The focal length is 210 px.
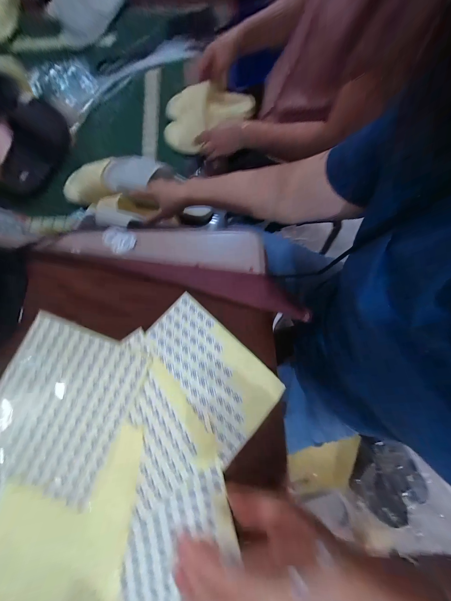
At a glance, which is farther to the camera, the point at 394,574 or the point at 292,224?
the point at 292,224

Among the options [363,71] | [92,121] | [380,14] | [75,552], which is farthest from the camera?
[92,121]

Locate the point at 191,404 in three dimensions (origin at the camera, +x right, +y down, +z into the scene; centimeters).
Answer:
(-3.9, 12.1, 24.3)

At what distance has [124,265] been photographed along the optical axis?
274 mm

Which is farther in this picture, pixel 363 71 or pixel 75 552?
pixel 363 71

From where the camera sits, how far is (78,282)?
0.270 meters

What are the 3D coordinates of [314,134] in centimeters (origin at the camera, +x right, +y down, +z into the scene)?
(20.9, -39.0, 49.1)

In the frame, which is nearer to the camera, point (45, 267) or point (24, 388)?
point (24, 388)

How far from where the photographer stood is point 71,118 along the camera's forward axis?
2.230 ft

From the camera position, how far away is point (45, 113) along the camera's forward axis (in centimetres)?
62.4

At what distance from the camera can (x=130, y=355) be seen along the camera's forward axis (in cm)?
25.2

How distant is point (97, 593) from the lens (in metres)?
0.203

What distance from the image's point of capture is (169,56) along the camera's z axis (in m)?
0.733

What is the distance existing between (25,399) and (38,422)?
0.031m

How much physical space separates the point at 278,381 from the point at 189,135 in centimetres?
86.8

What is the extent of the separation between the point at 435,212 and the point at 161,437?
34.4cm

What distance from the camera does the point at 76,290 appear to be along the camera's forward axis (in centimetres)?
26.9

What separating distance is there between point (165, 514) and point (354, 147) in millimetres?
444

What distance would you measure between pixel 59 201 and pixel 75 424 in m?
1.018

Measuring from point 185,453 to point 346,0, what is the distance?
0.926 metres

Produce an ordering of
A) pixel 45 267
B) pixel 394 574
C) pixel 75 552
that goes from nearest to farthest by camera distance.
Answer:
pixel 394 574
pixel 75 552
pixel 45 267

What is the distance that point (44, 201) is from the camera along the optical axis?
2.839 ft

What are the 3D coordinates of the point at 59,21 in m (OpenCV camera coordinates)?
(-0.739, -1.243, 0.931)
